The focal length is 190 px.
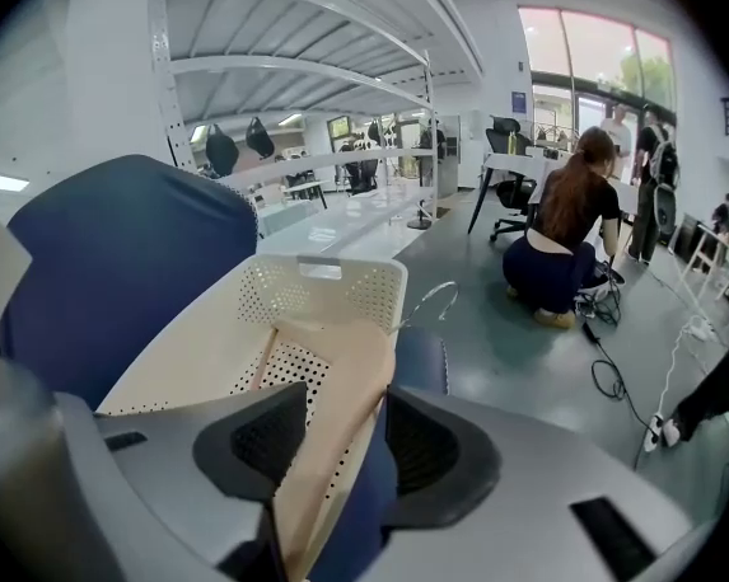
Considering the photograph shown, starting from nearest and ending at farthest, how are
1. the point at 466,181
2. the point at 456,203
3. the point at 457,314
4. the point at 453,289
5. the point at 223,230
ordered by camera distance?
1. the point at 223,230
2. the point at 457,314
3. the point at 453,289
4. the point at 456,203
5. the point at 466,181

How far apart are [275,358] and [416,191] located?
186.5 cm

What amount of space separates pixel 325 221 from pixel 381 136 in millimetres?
1274

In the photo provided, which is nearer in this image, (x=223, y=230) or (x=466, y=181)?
(x=223, y=230)

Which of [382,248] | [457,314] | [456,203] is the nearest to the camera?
[457,314]

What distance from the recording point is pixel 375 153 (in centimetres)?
94.1

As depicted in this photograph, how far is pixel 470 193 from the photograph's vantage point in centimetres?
325.0

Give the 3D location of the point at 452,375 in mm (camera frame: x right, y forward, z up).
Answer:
(329, 654, -312)

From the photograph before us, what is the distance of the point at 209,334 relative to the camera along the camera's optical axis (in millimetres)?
215

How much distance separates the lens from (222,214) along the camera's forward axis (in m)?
0.26

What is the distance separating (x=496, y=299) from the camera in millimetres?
928

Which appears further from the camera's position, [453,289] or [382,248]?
[382,248]

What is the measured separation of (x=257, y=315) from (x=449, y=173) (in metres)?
4.59

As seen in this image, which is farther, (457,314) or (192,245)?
(457,314)

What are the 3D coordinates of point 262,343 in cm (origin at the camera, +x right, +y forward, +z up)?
(-17.6, 30.1, -9.2)

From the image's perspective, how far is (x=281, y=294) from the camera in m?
0.30

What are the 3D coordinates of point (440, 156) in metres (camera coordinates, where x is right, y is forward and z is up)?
(1.578, 3.339, 2.706)

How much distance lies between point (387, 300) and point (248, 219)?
0.908ft

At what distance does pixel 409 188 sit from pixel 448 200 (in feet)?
5.20

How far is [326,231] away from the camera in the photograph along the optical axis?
3.531ft

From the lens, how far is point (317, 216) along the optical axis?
54.67 inches

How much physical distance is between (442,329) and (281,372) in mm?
753

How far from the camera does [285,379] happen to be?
0.25 meters
